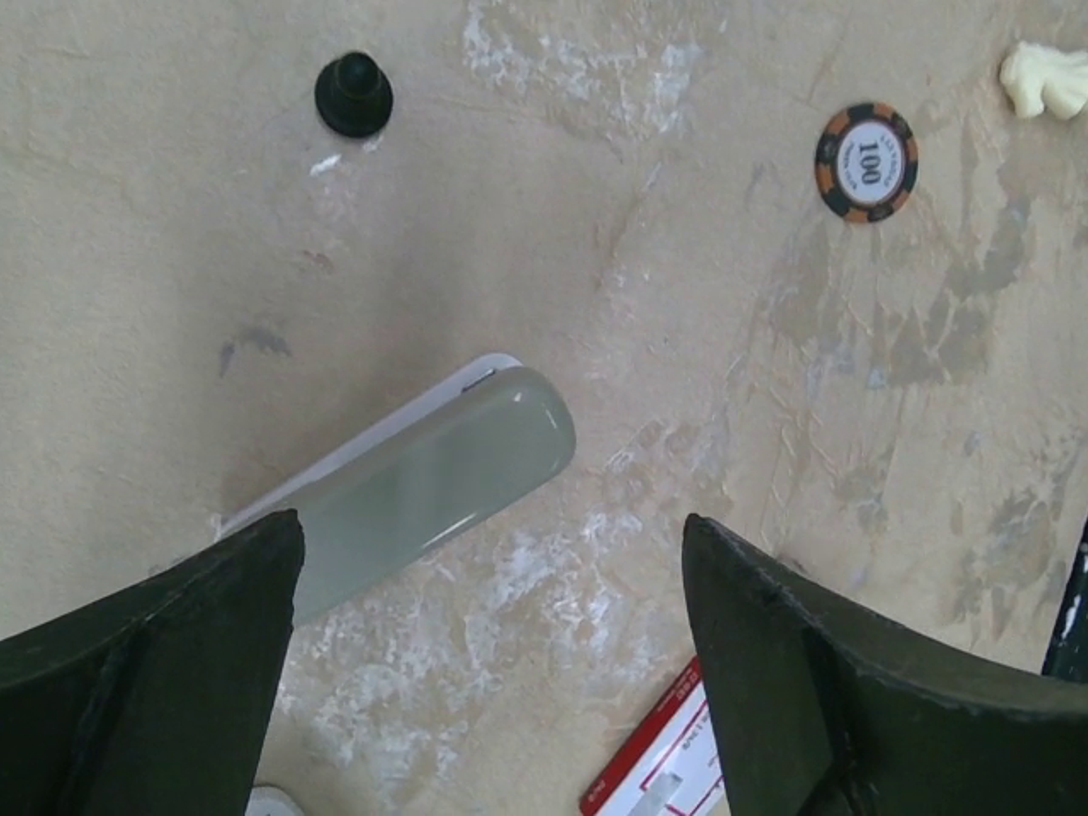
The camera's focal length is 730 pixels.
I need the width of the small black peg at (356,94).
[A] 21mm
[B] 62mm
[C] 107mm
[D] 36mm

A

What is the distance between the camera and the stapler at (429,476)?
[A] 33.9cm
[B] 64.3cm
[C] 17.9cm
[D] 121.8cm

C

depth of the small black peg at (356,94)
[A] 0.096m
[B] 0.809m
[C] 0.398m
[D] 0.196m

D

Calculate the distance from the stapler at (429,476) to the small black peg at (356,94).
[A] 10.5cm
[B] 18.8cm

A

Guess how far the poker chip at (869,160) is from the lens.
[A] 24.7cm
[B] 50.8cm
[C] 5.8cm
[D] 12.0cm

A

